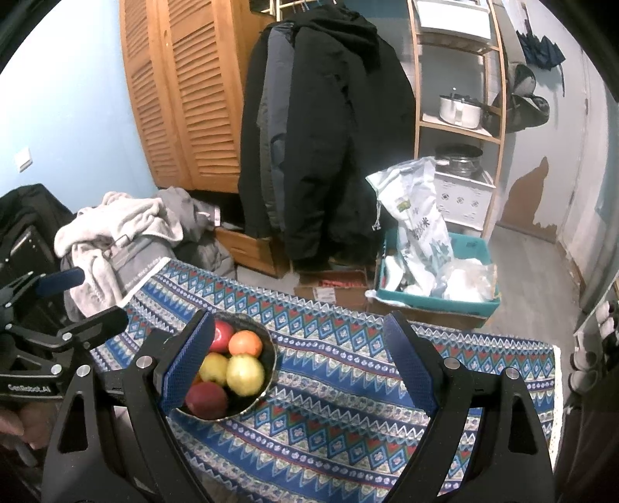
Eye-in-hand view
the surface at (476, 147) distance from the bowl at pixel (267, 381)	989 millimetres
closer to camera (the surface at (476, 147) vs the cloth at pixel (348, 406))	The cloth at pixel (348, 406)
camera depth of the bowl at pixel (267, 381)	354 millimetres
the surface at (367, 272) distance from lens	880 millimetres
the surface at (451, 103) camera distance	519 millimetres
